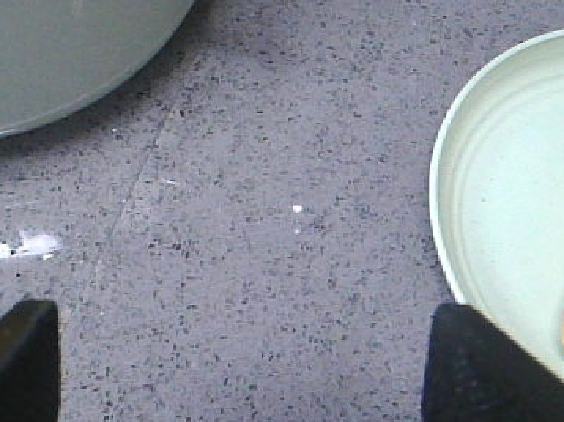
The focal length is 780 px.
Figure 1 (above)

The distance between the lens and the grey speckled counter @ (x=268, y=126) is 36.7 cm.
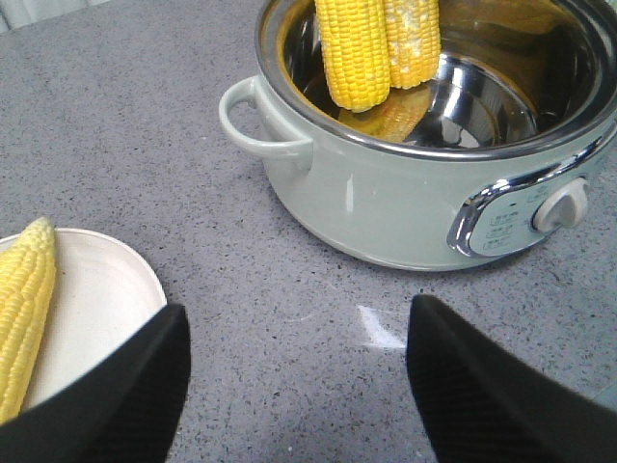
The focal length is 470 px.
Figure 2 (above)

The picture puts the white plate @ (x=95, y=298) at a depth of 34.6 cm.
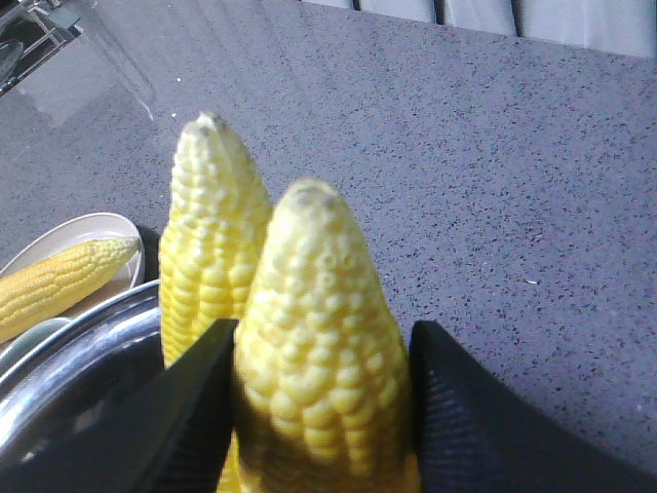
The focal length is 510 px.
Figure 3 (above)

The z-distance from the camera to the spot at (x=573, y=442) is 7.2 cm.
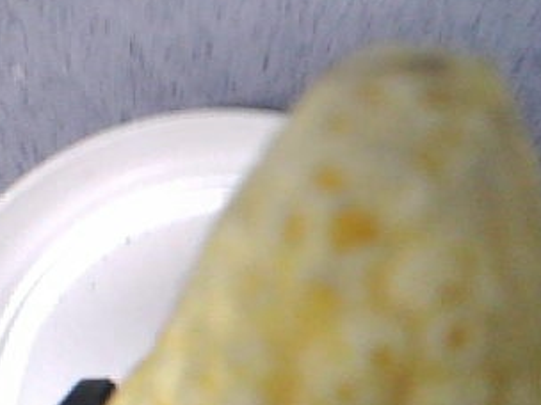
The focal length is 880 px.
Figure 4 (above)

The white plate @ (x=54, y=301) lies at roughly 28.4 cm from the camera.
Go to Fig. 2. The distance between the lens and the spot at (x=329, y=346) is 32.8 cm.
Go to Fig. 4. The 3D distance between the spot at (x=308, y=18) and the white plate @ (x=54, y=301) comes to 12.8 cm.
